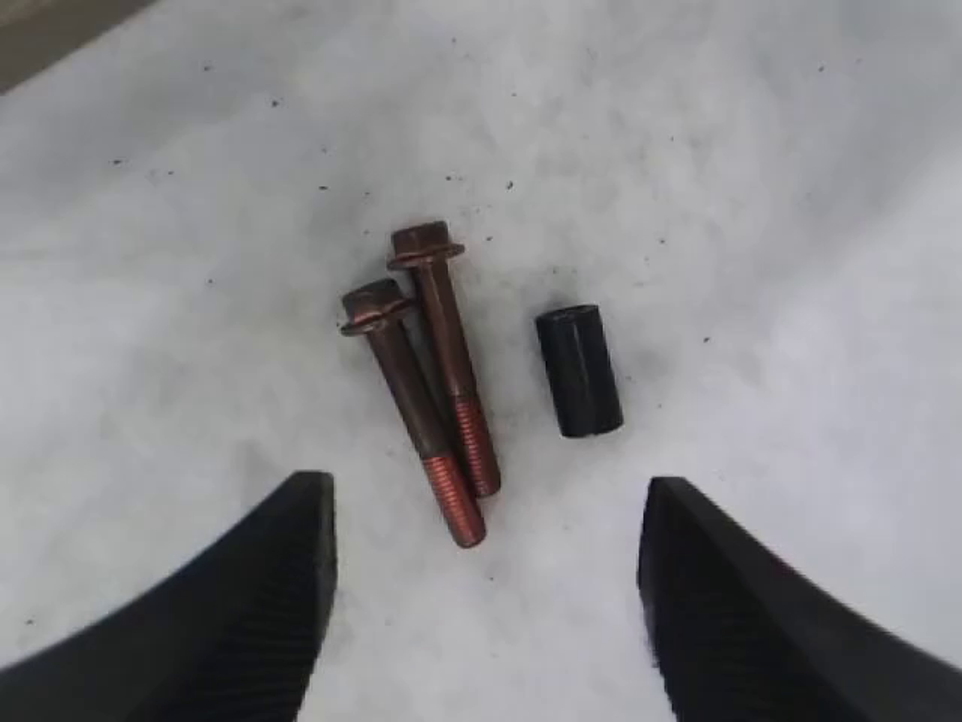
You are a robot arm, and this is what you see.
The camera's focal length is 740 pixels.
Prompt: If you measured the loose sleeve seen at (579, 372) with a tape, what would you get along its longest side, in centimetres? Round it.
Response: 3 cm

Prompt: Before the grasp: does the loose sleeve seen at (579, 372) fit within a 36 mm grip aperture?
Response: yes

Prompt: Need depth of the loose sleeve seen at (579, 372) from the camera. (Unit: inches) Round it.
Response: 8 in

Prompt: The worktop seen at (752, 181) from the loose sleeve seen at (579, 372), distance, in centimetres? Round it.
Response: 8 cm

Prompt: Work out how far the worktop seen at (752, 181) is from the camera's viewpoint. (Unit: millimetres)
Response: 227 mm

